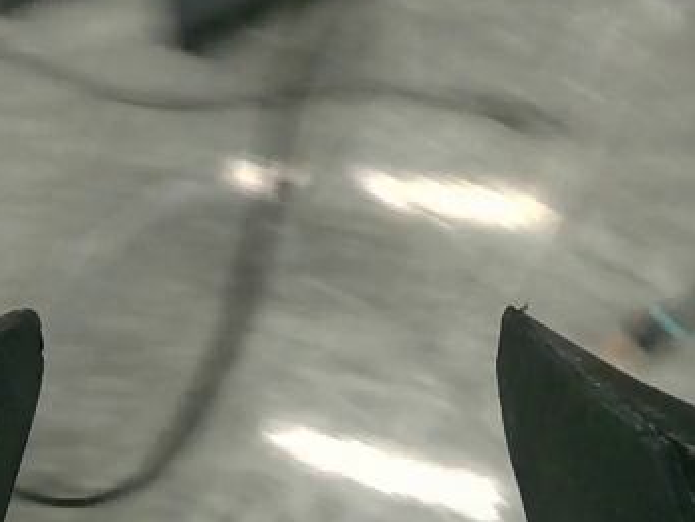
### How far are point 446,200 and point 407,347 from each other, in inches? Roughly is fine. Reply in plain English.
That's roughly 3 inches.

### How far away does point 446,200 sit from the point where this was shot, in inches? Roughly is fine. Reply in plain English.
It's roughly 18 inches from the lens.

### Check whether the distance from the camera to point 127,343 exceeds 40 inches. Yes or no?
no

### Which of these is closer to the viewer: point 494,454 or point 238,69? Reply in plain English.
Going with point 494,454.

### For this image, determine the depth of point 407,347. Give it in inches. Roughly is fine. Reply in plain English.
Around 18 inches.

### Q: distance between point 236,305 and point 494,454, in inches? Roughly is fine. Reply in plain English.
It comes to 7 inches.

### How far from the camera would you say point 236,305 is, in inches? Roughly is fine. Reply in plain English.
Somewhere near 20 inches.

